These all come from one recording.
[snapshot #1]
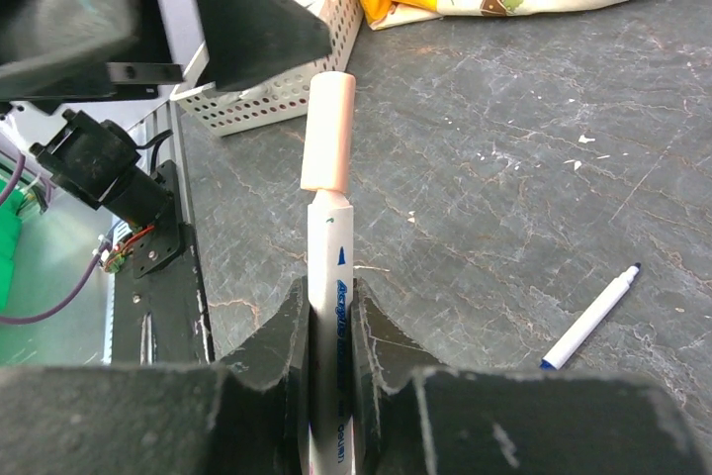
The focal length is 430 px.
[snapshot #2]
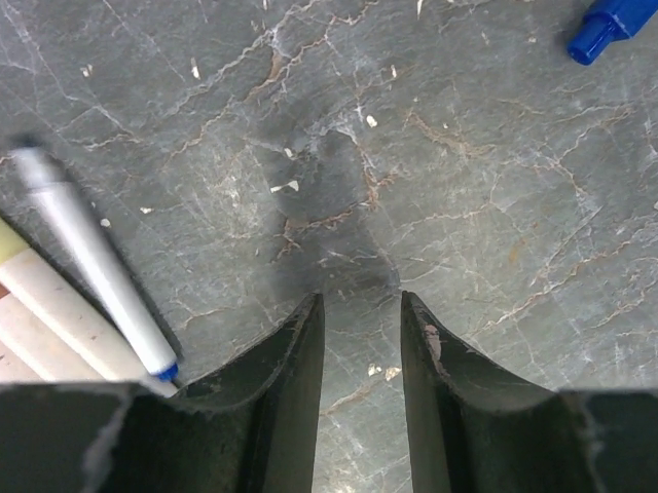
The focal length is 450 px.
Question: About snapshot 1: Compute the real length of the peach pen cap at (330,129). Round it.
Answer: 0.03 meters

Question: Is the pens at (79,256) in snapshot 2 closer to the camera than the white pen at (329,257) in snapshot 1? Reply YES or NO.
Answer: NO

